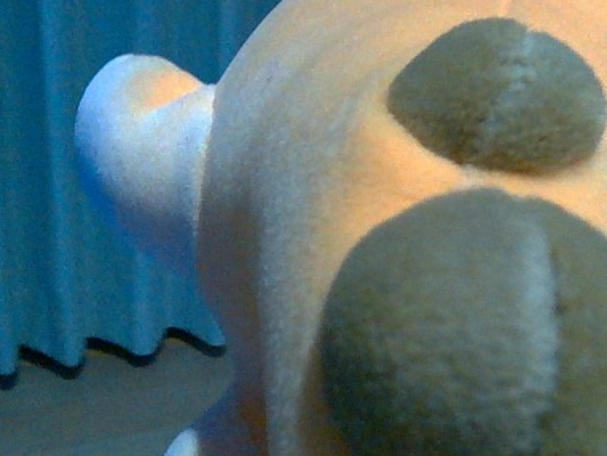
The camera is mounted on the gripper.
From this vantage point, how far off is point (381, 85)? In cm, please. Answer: 7.2 cm
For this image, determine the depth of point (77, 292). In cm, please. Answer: 108.1 cm
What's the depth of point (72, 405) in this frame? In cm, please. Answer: 104.8 cm
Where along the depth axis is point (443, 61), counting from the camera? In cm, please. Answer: 6.6 cm
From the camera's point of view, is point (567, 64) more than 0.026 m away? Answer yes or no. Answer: yes
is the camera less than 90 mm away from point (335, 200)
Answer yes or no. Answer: yes
